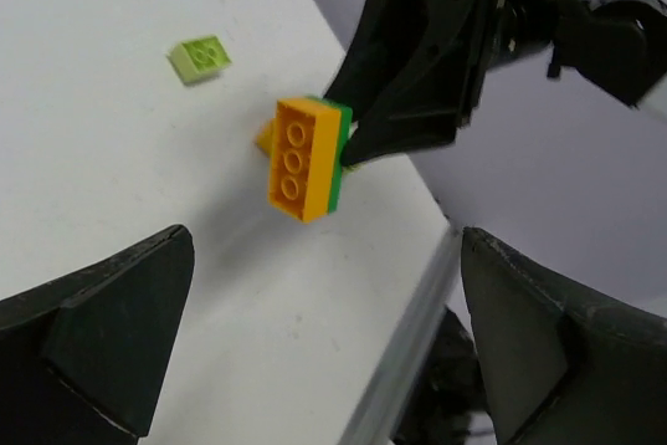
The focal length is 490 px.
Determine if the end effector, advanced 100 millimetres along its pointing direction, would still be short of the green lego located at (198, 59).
Yes.

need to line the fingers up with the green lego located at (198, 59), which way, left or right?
Left.

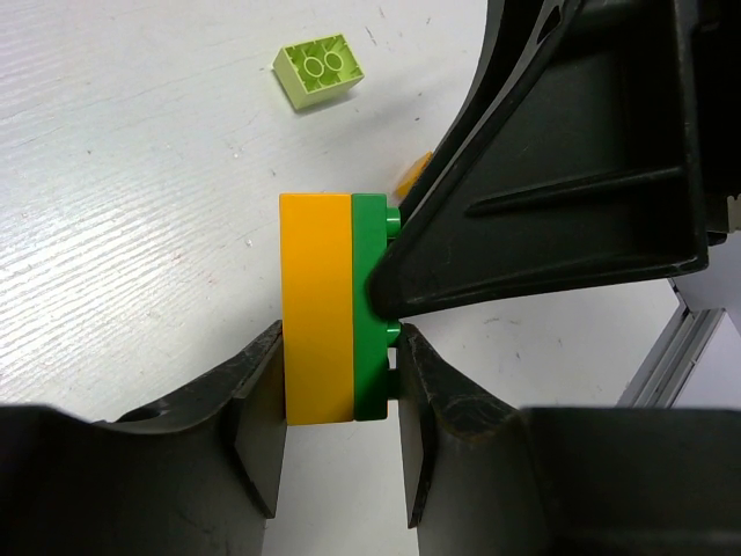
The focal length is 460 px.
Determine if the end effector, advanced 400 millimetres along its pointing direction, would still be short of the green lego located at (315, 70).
No.

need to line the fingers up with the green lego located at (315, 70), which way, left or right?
Left.

